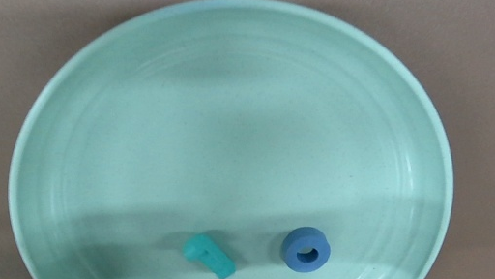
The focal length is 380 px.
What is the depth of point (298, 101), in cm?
16.7
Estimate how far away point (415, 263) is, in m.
0.186
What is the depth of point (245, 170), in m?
0.181
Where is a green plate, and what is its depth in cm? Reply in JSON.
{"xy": [236, 125], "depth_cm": 17.1}
